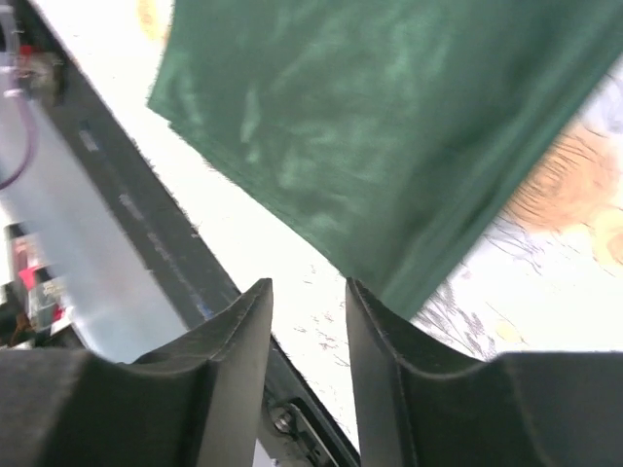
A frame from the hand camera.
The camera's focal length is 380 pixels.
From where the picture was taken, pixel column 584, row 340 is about 0.17 m away.
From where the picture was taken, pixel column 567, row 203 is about 0.15 m away.
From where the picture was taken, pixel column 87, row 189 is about 0.46 m away.
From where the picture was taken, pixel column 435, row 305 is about 0.21 m away.
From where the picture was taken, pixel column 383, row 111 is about 0.19 m away.
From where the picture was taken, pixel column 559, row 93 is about 0.14 m away.
